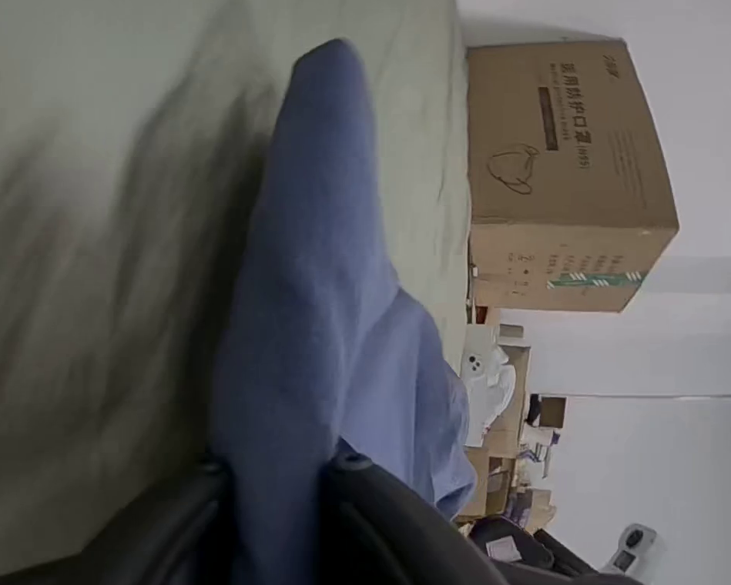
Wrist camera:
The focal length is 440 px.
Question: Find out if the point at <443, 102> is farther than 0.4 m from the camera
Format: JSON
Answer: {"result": true}

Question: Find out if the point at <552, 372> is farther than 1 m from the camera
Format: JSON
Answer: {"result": true}

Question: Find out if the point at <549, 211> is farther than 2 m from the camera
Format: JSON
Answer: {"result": false}

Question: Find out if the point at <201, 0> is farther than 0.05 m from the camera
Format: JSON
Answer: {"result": true}

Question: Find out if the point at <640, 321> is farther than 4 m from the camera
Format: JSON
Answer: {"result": false}

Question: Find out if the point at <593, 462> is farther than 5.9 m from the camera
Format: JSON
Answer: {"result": false}

